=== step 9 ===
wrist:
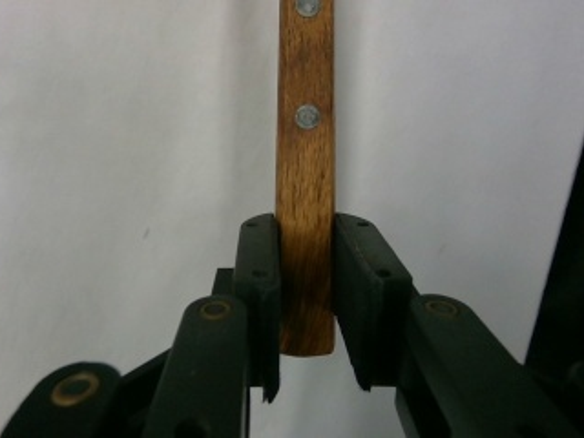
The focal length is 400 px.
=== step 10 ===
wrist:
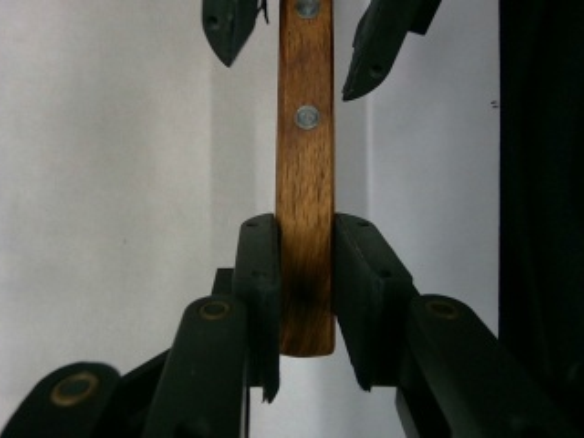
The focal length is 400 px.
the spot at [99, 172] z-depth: 153 mm.
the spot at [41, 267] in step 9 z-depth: 129 mm.
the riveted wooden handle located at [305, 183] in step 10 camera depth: 86 mm.
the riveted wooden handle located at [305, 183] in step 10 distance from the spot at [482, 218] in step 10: 94 mm.
